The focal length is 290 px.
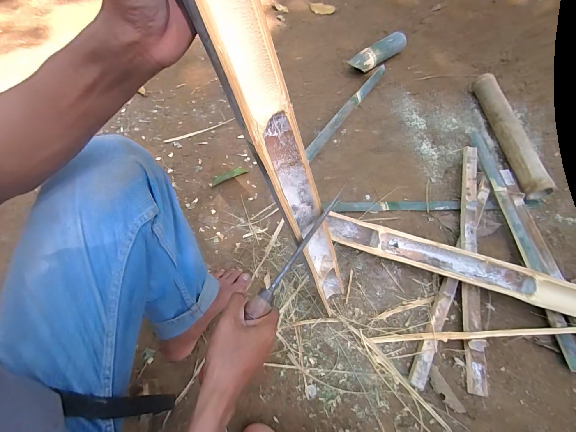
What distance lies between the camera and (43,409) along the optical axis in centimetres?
28.2

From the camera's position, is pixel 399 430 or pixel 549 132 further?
pixel 549 132

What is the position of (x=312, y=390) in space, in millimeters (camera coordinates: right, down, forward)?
(51, 359, 590)

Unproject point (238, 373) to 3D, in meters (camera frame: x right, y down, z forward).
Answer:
(-0.054, 0.171, 0.312)

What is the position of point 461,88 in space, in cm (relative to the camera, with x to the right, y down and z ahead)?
(66.0, -48.4, 109.0)

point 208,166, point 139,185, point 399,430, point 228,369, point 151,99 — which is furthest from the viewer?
point 151,99

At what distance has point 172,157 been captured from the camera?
908mm

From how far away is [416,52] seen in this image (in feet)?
3.97

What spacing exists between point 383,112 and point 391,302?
2.244ft

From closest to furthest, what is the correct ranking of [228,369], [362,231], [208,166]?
[228,369] → [362,231] → [208,166]

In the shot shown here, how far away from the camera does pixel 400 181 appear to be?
875 millimetres

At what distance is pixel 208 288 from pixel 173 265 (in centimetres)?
14.2

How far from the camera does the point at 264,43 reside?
0.894ft

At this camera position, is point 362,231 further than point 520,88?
No

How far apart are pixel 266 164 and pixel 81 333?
0.30m

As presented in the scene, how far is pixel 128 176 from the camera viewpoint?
0.34m

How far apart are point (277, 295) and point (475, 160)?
2.315 ft

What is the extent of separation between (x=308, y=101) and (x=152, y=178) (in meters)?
0.82

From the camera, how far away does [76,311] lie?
33.6cm

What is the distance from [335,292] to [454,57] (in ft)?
3.72

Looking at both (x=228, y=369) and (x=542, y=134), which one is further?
(x=542, y=134)

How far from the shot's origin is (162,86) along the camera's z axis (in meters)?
1.11

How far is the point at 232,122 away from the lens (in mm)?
976
